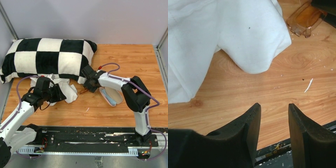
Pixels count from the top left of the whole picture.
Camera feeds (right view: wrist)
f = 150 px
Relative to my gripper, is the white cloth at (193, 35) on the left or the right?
left
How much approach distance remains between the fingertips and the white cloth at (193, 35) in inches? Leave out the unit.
1.9
